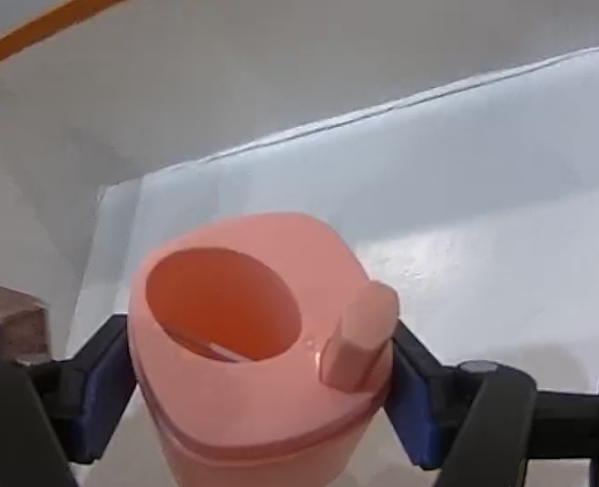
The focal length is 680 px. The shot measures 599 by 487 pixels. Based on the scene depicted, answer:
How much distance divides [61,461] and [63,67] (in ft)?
0.819

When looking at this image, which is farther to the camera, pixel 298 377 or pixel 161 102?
pixel 161 102

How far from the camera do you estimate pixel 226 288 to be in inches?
5.18

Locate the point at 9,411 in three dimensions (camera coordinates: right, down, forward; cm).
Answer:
(-3.7, 2.3, 8.1)

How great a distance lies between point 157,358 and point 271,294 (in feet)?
0.083

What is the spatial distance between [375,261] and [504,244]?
5.1 centimetres

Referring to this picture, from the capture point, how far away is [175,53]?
0.271 metres

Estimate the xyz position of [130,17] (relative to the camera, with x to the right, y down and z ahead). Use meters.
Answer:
(-0.068, -0.090, 0.256)

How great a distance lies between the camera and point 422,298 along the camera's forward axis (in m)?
0.244

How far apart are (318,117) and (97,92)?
102 mm

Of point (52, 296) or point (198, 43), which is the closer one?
point (198, 43)

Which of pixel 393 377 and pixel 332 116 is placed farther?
pixel 332 116

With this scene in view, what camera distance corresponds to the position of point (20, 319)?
0.626 ft

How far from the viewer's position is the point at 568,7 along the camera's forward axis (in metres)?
0.229

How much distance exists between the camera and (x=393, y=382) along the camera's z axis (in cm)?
11.8

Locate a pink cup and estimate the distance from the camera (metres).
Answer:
[261, 365], 0.115 metres

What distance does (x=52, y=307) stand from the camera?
1.041 ft

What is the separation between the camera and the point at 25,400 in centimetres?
8.4
